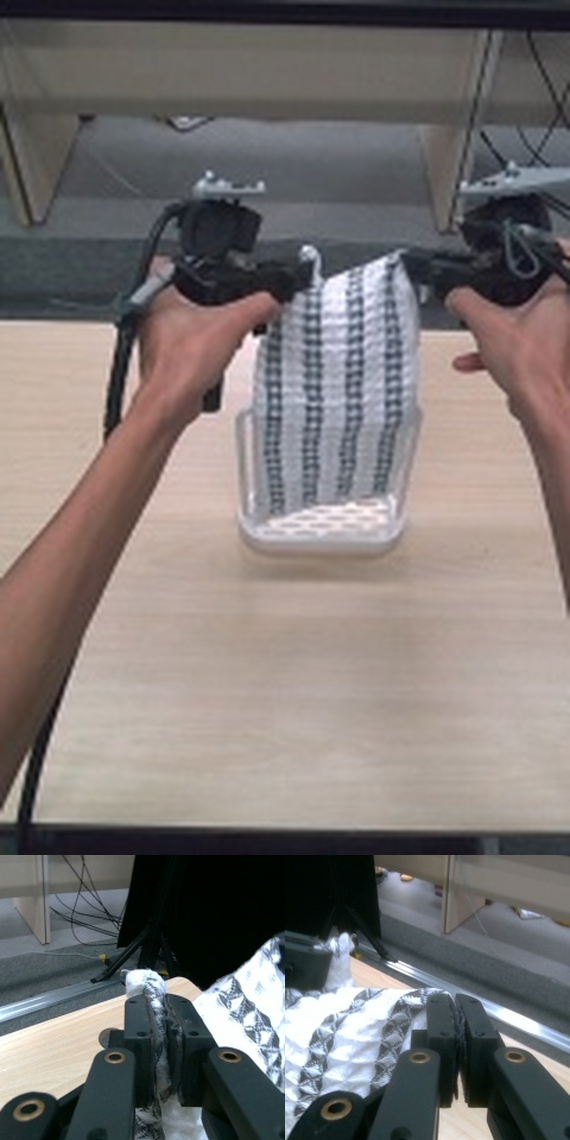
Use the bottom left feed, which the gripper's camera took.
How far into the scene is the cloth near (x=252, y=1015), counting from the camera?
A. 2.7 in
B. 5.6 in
B
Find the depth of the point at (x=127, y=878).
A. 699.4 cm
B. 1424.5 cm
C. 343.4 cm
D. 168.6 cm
D
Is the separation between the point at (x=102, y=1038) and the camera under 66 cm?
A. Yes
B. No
A
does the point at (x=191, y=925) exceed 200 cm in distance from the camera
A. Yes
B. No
B
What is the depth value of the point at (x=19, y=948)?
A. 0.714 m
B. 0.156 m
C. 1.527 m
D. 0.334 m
C
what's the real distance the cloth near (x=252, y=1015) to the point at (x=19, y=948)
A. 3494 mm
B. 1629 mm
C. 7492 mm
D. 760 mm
B
